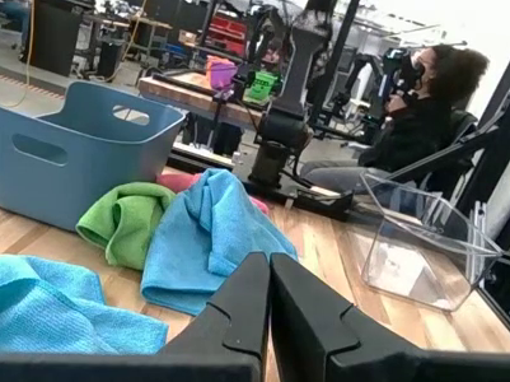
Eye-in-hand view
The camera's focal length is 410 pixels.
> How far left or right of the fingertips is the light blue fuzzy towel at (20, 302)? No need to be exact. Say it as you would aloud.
left fifteen centimetres
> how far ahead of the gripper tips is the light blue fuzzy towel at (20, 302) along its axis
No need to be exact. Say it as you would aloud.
thirteen centimetres
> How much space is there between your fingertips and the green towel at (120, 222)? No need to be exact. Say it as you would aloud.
thirty-four centimetres
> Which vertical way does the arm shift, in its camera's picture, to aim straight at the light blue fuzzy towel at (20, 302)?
down
